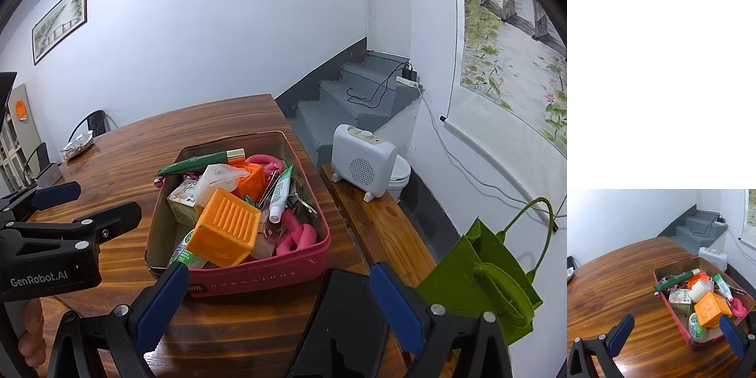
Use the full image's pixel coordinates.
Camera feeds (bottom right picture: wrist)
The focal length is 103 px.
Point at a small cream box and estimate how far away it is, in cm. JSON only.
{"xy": [680, 301], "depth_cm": 22.2}
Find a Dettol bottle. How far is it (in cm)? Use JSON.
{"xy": [695, 326], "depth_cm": 19.8}
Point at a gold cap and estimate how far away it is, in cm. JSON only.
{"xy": [696, 271], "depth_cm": 25.9}
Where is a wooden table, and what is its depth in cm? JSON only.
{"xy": [611, 284], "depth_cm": 35.7}
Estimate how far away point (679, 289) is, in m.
0.247
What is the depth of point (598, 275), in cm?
42.3
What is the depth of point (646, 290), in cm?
32.3
